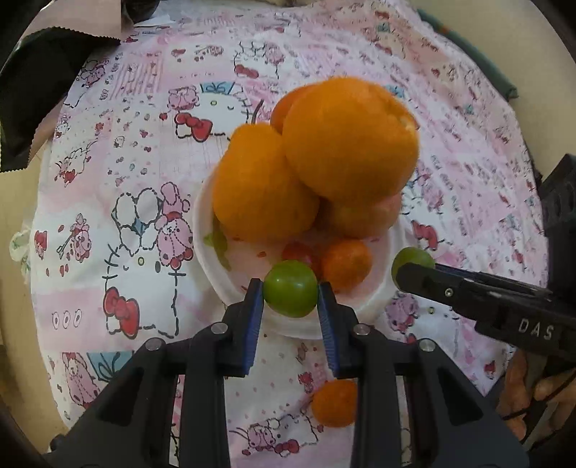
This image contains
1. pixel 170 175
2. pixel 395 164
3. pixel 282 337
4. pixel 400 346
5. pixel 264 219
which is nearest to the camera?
pixel 400 346

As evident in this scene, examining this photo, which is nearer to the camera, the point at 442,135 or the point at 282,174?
the point at 282,174

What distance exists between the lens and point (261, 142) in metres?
0.14

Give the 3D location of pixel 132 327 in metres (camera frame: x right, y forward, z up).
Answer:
(-0.124, 0.131, -0.077)

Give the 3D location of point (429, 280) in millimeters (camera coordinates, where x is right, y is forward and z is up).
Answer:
(84, 111, -30)

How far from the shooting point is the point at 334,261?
0.17 metres

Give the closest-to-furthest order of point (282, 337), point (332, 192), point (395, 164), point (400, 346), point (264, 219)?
point (400, 346)
point (395, 164)
point (332, 192)
point (264, 219)
point (282, 337)

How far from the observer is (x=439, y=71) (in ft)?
1.30

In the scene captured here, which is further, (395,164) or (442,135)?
(442,135)

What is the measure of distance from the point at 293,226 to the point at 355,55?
0.46 m

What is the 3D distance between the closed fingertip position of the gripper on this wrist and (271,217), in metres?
0.05

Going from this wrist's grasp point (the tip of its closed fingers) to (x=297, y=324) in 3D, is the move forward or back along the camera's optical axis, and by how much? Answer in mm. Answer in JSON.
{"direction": "forward", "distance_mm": 24}

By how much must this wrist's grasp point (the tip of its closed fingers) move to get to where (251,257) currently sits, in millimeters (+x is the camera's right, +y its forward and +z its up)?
(-32, 57, 12)

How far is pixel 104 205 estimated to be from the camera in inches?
6.37

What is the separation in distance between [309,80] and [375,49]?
349 millimetres

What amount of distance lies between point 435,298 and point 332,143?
10.5 centimetres

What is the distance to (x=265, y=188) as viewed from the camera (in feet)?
0.44

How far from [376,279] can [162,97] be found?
0.34m

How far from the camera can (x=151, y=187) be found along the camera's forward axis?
181 millimetres

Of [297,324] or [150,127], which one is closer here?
[297,324]

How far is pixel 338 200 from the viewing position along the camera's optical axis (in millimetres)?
124

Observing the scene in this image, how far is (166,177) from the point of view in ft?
0.62

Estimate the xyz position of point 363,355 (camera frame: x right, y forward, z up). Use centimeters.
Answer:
(2.6, 6.5, -4.4)

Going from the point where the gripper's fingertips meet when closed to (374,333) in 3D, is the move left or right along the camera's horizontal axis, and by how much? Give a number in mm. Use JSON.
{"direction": "right", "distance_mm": 33}

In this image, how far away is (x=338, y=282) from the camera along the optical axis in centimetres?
17.1

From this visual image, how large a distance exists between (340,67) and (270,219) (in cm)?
37.3

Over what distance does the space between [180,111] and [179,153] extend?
0.07 m
